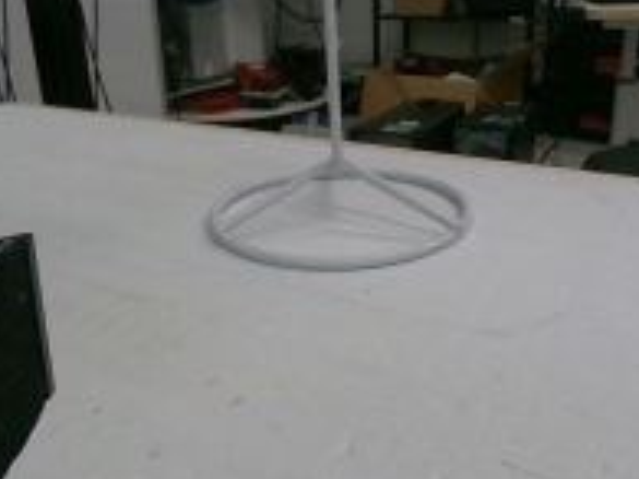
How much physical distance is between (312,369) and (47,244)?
0.585ft

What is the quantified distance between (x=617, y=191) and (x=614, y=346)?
16.8 cm

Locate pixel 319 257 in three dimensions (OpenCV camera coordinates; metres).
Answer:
(0.000, 0.008, 0.321)

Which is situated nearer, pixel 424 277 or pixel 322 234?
pixel 424 277

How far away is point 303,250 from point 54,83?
85.6 centimetres

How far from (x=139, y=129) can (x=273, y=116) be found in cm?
201.3

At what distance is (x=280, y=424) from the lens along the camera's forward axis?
0.215 meters

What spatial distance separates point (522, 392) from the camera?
0.743 feet

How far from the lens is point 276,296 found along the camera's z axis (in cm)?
29.4

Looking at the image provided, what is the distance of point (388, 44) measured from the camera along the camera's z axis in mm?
3318

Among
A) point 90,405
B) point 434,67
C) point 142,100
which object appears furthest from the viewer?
point 434,67

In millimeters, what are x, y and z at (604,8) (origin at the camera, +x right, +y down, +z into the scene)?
(513, -416, 1286)

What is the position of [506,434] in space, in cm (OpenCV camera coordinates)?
(5.4, 5.6, 20.8)

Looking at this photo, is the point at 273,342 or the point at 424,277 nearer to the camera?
the point at 273,342

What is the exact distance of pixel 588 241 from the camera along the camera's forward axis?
333mm

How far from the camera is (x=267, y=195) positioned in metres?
0.395

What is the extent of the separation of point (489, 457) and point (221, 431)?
0.257 feet

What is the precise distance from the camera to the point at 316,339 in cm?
26.0

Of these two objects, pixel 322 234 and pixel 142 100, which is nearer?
pixel 322 234

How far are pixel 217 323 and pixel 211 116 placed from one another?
2.361m

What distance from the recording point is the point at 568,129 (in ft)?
8.257

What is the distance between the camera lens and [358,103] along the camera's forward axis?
2753 millimetres

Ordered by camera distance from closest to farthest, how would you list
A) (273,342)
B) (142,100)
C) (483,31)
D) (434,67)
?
(273,342), (142,100), (434,67), (483,31)
